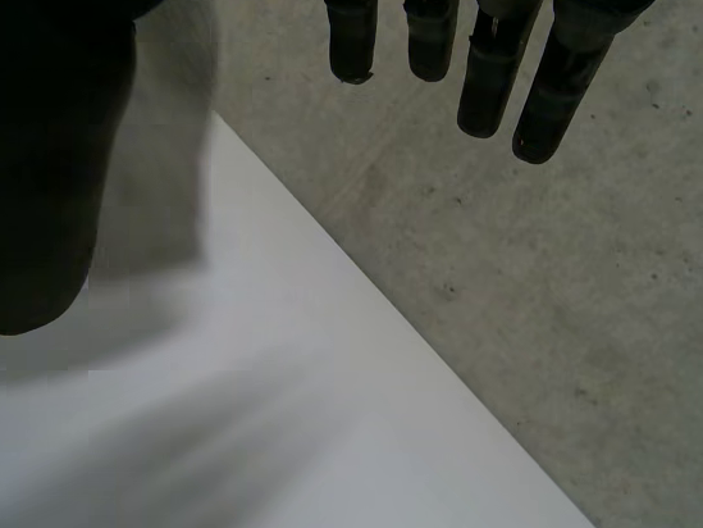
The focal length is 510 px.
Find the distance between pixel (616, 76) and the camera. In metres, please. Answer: 0.570 metres
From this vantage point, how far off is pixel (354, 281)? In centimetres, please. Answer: 69.2 centimetres
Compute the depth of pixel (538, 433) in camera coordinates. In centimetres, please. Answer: 65.9 centimetres
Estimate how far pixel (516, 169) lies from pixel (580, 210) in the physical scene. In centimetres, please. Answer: 8.9 centimetres
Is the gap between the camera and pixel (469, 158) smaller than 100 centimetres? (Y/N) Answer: Y
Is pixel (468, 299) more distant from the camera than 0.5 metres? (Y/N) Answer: Y
